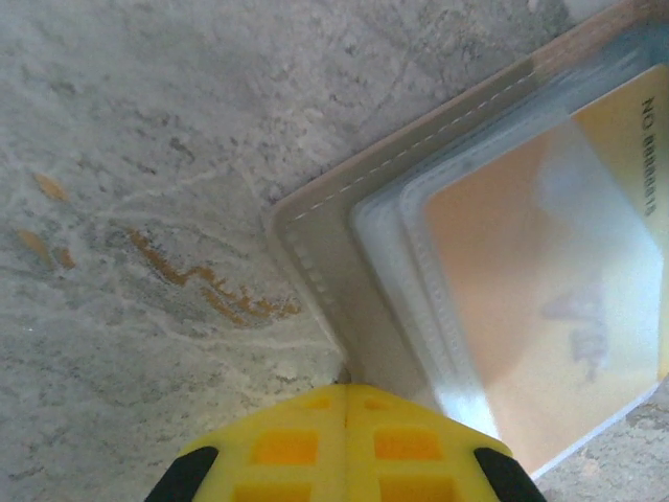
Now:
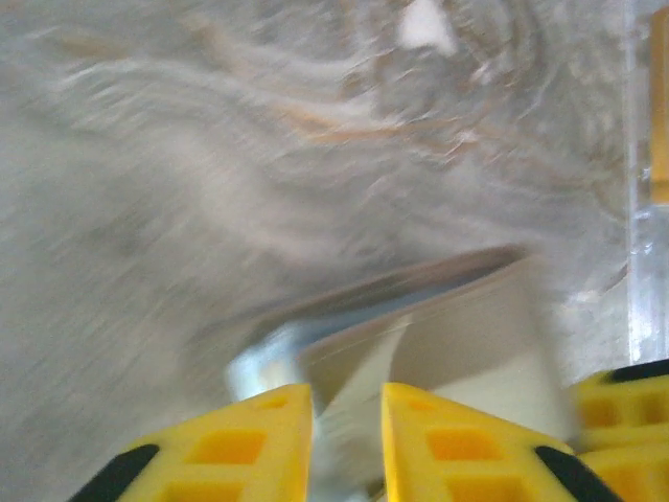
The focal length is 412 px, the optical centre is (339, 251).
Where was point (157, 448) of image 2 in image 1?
on the gripper
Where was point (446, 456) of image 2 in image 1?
on the gripper
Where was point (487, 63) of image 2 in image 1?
out of view
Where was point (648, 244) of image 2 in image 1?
out of view
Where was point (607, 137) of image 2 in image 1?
out of view
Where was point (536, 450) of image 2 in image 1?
on the gripper
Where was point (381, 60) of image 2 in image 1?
out of view
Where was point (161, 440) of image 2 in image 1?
on the gripper
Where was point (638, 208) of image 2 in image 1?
out of view
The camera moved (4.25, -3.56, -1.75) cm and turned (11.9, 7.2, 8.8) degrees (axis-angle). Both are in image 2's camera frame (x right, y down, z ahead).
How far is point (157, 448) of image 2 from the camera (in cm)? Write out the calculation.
Match in image 1: it moves with the camera, so can't triangulate
Depth by eye ≈ 6.3 cm
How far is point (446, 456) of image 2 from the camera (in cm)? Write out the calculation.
Match in image 1: it moves with the camera, so can't triangulate
Depth by eye ≈ 7.1 cm
